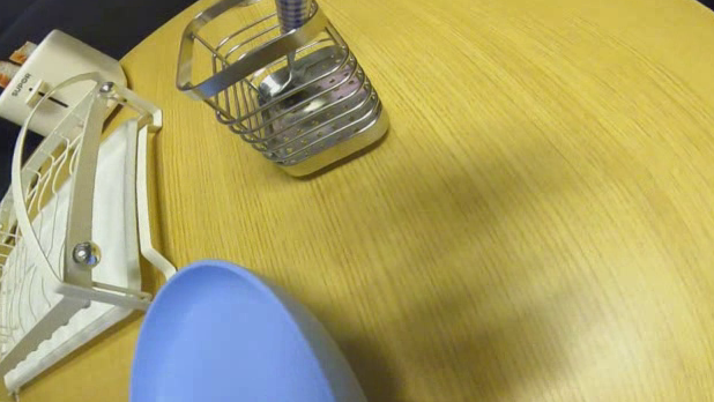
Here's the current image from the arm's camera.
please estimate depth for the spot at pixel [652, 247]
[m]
0.129 m
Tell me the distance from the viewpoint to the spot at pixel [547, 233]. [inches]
6.0 in
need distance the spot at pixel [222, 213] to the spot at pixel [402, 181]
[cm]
12.4 cm
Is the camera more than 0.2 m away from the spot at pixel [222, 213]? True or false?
True
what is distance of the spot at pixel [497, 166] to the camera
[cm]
17.8 cm
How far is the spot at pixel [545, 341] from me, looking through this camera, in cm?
13.1 cm
